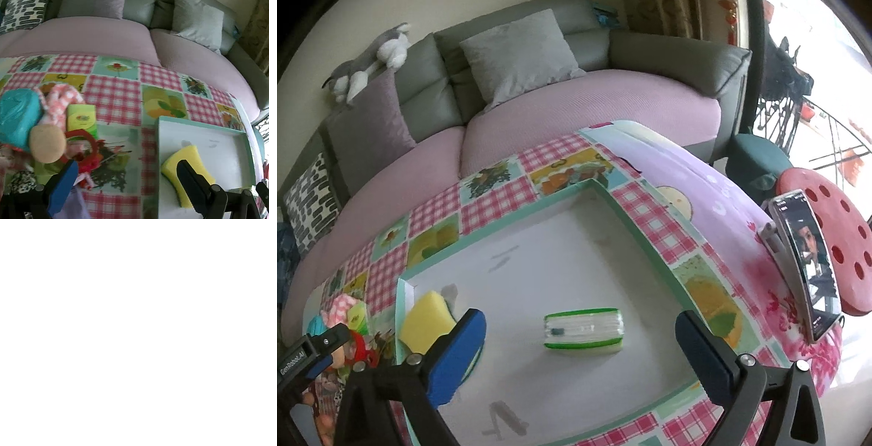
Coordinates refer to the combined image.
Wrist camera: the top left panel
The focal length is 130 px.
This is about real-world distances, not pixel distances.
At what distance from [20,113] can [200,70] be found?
576 millimetres

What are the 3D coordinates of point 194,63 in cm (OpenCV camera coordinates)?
(26.2, -20.9, 49.8)

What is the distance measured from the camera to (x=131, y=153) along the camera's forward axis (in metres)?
0.21

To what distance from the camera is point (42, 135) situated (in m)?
0.12

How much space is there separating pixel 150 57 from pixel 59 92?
14.11 inches

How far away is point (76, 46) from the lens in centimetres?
37.7

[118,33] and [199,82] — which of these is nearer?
[199,82]

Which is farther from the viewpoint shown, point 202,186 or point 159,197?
point 159,197

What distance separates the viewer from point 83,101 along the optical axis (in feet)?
0.71

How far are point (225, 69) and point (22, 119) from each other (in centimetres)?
85.5

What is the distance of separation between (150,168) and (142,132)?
68 millimetres

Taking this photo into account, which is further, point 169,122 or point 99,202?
point 169,122

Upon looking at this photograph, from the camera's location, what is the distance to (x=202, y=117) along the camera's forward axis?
11.82 inches

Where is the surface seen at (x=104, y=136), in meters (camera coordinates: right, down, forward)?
(-0.051, 0.046, 0.214)

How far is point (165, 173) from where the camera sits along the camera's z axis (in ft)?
0.58

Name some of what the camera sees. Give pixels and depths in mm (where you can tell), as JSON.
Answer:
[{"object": "lilac paper", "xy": [76, 214], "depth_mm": 115}, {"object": "pink checked cloth", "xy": [59, 98], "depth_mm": 174}, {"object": "red ring", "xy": [83, 145]}, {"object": "yellow sponge", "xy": [189, 152], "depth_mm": 193}, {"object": "pink-covered sofa", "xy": [95, 35], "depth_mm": 445}, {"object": "green tissue pack", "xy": [82, 117], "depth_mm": 190}]

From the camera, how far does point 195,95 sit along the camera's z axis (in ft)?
1.14

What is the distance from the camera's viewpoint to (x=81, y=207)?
12.4cm
